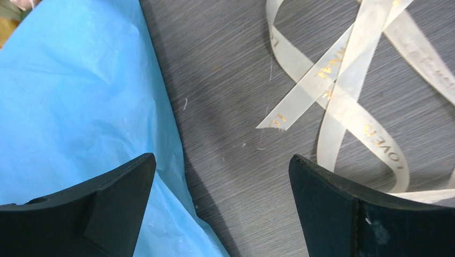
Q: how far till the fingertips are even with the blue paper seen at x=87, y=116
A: Roughly 56 mm
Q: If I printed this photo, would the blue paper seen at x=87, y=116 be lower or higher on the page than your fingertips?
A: Higher
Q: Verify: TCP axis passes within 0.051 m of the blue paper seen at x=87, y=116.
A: No
